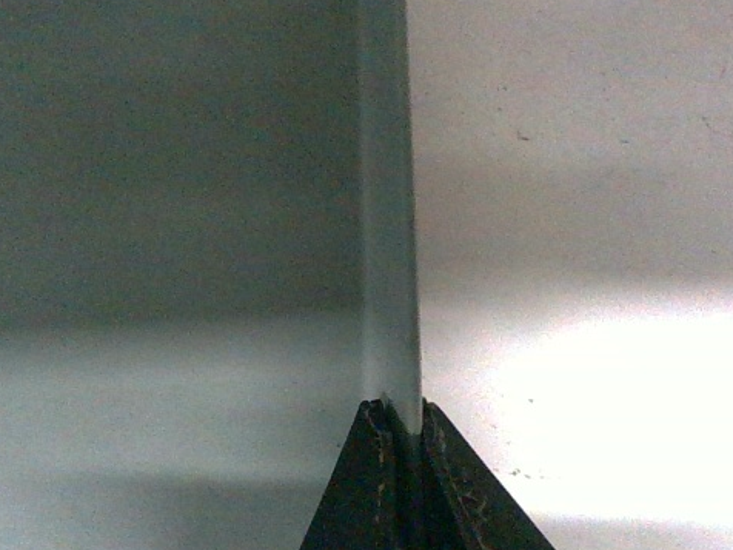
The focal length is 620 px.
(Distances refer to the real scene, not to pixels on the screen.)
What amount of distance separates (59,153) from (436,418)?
97 mm

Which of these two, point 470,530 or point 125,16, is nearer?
point 470,530

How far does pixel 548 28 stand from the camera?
0.414 ft

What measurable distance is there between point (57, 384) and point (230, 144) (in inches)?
2.21

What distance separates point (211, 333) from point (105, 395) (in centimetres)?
2.3

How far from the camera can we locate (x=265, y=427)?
109 millimetres

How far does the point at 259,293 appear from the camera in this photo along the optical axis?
0.357 feet

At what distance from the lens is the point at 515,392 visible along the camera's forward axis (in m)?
0.111

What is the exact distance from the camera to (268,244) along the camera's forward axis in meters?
0.111

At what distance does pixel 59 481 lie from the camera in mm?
113

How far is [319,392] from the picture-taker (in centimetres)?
10.8

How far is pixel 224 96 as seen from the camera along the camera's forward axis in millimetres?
125

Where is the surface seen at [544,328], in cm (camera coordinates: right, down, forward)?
(3.2, 1.0, 11.4)

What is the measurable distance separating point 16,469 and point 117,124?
0.071m

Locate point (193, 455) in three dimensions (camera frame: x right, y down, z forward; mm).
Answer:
(-32, 33, 111)

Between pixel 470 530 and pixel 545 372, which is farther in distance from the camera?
pixel 545 372

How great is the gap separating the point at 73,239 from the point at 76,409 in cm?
3.5

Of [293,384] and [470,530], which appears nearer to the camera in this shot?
[470,530]

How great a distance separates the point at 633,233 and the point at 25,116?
0.417 feet

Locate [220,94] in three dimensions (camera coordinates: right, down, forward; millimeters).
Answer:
(-30, -37, 125)

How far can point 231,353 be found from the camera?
0.109 meters
